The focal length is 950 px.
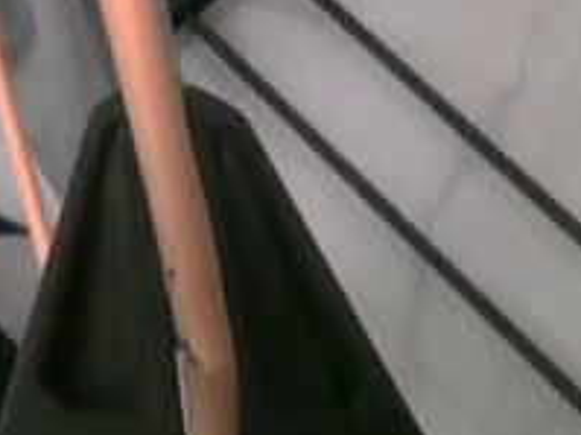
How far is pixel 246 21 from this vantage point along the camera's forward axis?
125.4 cm

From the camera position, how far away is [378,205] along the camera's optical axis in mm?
1195

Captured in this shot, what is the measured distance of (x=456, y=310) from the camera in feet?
3.861

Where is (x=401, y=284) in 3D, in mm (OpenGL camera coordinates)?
(121, -77, -1178)

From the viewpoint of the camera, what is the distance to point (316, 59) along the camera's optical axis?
1.248 m

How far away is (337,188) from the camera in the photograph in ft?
3.953

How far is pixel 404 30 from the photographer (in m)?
1.277

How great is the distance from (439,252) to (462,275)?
0.121 ft

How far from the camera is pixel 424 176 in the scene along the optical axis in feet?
4.000

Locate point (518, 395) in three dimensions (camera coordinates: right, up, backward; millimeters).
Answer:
(243, -196, -1156)

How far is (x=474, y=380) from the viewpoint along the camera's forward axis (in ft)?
3.795

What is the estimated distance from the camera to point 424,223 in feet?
3.947

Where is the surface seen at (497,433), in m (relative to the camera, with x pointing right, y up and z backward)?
(0.219, -0.236, -1.144)
